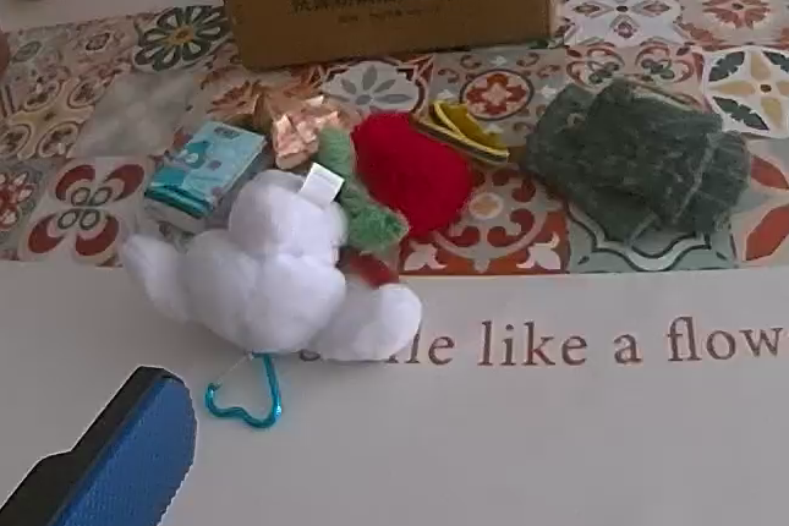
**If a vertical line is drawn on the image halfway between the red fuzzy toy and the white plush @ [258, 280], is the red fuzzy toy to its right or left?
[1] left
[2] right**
[2] right

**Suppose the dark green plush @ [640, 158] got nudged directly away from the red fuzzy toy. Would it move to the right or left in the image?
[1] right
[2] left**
[1] right

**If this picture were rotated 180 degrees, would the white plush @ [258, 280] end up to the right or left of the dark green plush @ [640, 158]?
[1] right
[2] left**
[1] right

